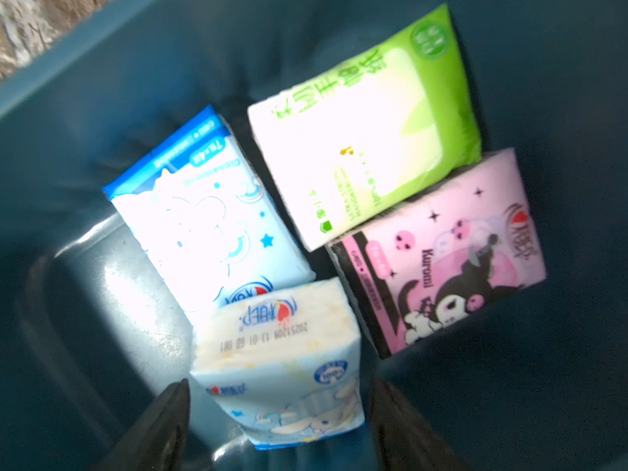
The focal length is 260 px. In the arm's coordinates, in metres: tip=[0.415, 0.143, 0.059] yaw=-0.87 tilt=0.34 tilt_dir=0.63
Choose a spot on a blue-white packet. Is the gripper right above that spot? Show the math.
Blue-white packet: at (278, 359)
Spot straight below the gripper: (278, 391)
Gap right in the picture ~ -0.001 m
Gap up in the picture ~ 0.019 m
Picture right, in the arm's axes = (cos(yaw), sin(yaw)) = (cos(-0.87), sin(-0.87)) = (0.645, -0.764)
Picture up, in the arm's axes = (-sin(yaw), cos(yaw)) = (0.764, 0.645)
Move = gap right * picture right + gap up * picture up = -0.001 * (0.645, -0.764) + 0.019 * (0.764, 0.645) = (0.014, 0.013) m
Target = tip + move = (0.415, 0.143) + (0.014, 0.013) = (0.429, 0.156) m
Length of the move = sqrt(0.014**2 + 0.013**2) = 0.019 m
Lined up (within 0.02 m)? 0.019 < 0.02, so yes
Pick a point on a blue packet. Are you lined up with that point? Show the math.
Blue packet: at (205, 220)
Spot straight below the gripper: (278, 391)
Gap right in the picture ~ -0.028 m
Gap up in the picture ~ 0.057 m
Picture right, in the arm's axes = (cos(yaw), sin(yaw)) = (cos(-0.87), sin(-0.87)) = (0.645, -0.764)
Picture up, in the arm's axes = (-sin(yaw), cos(yaw)) = (0.764, 0.645)
Move = gap right * picture right + gap up * picture up = -0.028 * (0.645, -0.764) + 0.057 * (0.764, 0.645) = (0.025, 0.058) m
Target = tip + move = (0.415, 0.143) + (0.025, 0.058) = (0.440, 0.201) m
Length of the move = sqrt(0.025**2 + 0.058**2) = 0.063 m
Lined up (within 0.02 m)? 0.063 >= 0.02, so no
